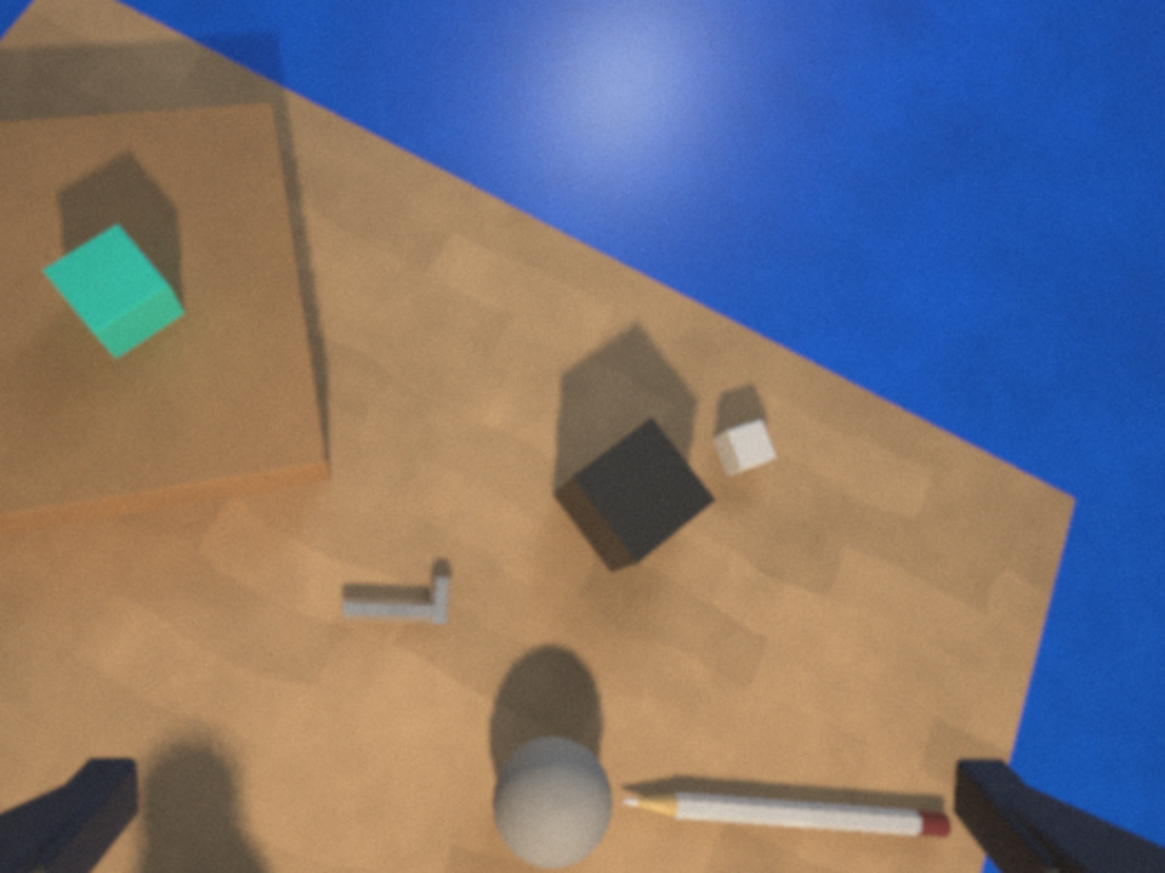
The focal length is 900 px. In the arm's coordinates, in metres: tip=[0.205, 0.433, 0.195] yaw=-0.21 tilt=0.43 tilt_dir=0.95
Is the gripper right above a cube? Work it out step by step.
Cube: pixel (633, 497)
Spot straight below the gripper: (428, 692)
Gap right in the image ≈ 0.078 m
Gap up in the image ≈ 0.077 m
Image right, in the arm's axes = (cos(yaw), sin(yaw)) = (cos(-0.21), sin(-0.21)) = (0.978, -0.208)
Image up, in the arm's axes = (-sin(yaw), cos(yaw)) = (0.208, 0.978)
Move = gap right × image right + gap up × image up = 0.078 × (0.978, -0.208) + 0.077 × (0.208, 0.978) = (0.092, 0.059) m
Target = tip + move = (0.205, 0.433) + (0.092, 0.059) = (0.297, 0.492) m
Distance to move = √(0.092² + 0.059²) = 0.109 m
Lined up (within 0.02 m)? 0.109 ≥ 0.02, so no
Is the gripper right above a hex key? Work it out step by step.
Hex key: pixel (404, 606)
Spot straight below the gripper: (428, 692)
Gap right in the image ≈ -0.012 m
Gap up in the image ≈ 0.034 m
Image right, in the arm's axes = (cos(yaw), sin(yaw)) = (cos(-0.21), sin(-0.21)) = (0.978, -0.208)
Image up, in the arm's axes = (-sin(yaw), cos(yaw)) = (0.208, 0.978)
Move = gap right × image right + gap up × image up = -0.012 × (0.978, -0.208) + 0.034 × (0.208, 0.978) = (-0.005, 0.036) m
Target = tip + move = (0.205, 0.433) + (-0.005, 0.036) = (0.200, 0.469) m
Distance to move = √((-0.005)² + 0.036²) = 0.036 m
Lined up (within 0.02 m)? 0.036 ≥ 0.02, so no
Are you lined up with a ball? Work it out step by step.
Ball: pixel (551, 802)
Spot straight below the gripper: (428, 692)
Gap right in the image ≈ 0.044 m
Gap up in the image ≈ -0.037 m
Image right, in the arm's axes = (cos(yaw), sin(yaw)) = (cos(-0.21), sin(-0.21)) = (0.978, -0.208)
Image up, in the arm's axes = (-sin(yaw), cos(yaw)) = (0.208, 0.978)
Move = gap right × image right + gap up × image up = 0.044 × (0.978, -0.208) + (-0.037) × (0.208, 0.978) = (0.035, -0.045) m
Target = tip + move = (0.205, 0.433) + (0.035, -0.045) = (0.240, 0.388) m
Distance to move = √(0.035² + (-0.045)²) = 0.057 m
Lined up (within 0.02 m)? 0.057 ≥ 0.02, so no
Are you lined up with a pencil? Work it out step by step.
Pencil: pixel (798, 813)
Spot straight below the gripper: (428, 692)
Gap right in the image ≈ 0.157 m
Gap up in the image ≈ -0.049 m
Image right, in the arm's axes = (cos(yaw), sin(yaw)) = (cos(-0.21), sin(-0.21)) = (0.978, -0.208)
Image up, in the arm's axes = (-sin(yaw), cos(yaw)) = (0.208, 0.978)
Move = gap right × image right + gap up × image up = 0.157 × (0.978, -0.208) + (-0.049) × (0.208, 0.978) = (0.143, -0.081) m
Target = tip + move = (0.205, 0.433) + (0.143, -0.081) = (0.348, 0.352) m
Distance to move = √(0.143² + (-0.081)²) = 0.164 m
Lined up (within 0.02 m)? 0.164 ≥ 0.02, so no
